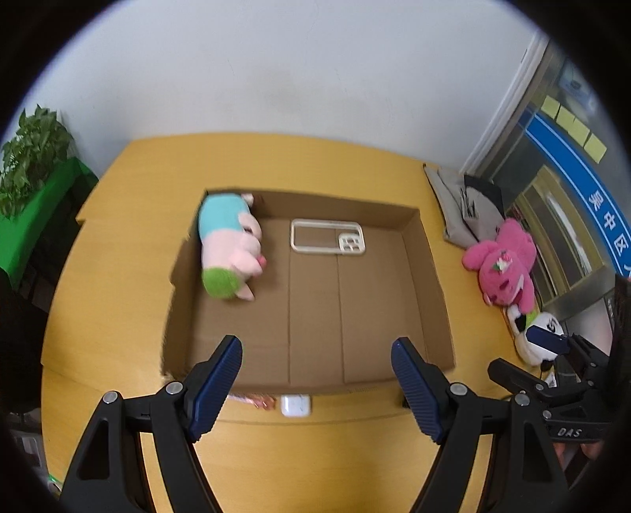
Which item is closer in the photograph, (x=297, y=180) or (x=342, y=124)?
(x=297, y=180)

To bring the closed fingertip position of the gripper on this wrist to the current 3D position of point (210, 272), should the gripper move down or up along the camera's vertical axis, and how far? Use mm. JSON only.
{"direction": "up", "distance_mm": 34}

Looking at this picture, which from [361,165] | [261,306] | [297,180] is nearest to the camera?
[261,306]

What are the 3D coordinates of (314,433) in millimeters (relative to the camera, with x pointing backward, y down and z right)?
(-326, 257, -3)

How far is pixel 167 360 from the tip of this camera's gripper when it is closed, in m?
0.27

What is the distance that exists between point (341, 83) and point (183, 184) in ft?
1.76

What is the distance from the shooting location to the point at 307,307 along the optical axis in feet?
1.40

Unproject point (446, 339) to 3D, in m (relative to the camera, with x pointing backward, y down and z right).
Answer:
(-0.368, 0.118, 0.228)

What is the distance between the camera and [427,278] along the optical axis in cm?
44.7

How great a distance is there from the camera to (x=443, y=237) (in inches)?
23.62

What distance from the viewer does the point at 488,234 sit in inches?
23.81

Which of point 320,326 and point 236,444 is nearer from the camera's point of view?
point 236,444

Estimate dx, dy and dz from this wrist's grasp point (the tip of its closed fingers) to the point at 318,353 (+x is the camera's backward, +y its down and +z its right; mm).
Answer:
(-258, 101, 4)

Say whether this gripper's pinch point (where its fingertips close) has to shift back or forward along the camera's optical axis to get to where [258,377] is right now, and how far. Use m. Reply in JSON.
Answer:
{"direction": "forward", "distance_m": 0.220}

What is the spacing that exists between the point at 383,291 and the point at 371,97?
601 millimetres

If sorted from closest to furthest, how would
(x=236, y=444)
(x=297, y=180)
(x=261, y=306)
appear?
(x=236, y=444) < (x=261, y=306) < (x=297, y=180)

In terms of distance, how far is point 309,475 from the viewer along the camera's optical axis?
28.6cm

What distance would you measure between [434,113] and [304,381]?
2.873ft

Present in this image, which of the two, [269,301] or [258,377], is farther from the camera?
[269,301]

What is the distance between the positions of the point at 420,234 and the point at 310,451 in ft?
1.52

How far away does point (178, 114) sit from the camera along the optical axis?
585 mm

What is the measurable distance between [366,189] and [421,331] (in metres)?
0.40

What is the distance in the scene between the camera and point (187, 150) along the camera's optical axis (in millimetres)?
609

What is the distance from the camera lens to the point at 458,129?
26.30 inches

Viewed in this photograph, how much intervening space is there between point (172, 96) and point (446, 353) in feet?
3.28

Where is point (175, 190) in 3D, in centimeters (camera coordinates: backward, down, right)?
(-51.8, -20.7, -35.8)

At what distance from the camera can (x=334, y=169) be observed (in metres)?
0.65
